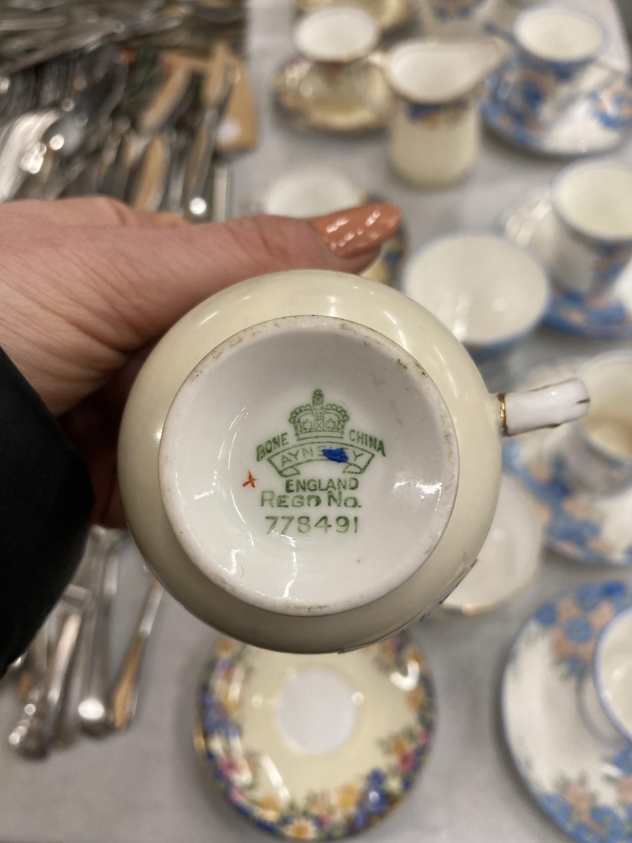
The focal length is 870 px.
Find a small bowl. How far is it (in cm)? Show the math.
Pixel: (479, 289)
Edge pixels: (410, 259), (542, 318)
Size in pixels = √((542 - 410)² + (318 - 259)²) = 145 px
Actual size ≈ 10.3 cm
Distance from the camera = focal length · actual size / size in pixels = 870 · 10.3 / 145 = 61.8 cm
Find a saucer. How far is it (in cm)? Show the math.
Pixel: (315, 734)
Edge pixels: (196, 741), (433, 727)
Size in pixels = √((433 - 196)² + (741 - 727)²) = 237 px
Actual size ≈ 13.1 cm
Distance from the camera = focal length · actual size / size in pixels = 870 · 13.1 / 237 = 48.1 cm
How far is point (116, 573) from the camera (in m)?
0.527
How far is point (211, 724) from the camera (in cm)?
48.0
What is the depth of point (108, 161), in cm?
65.3
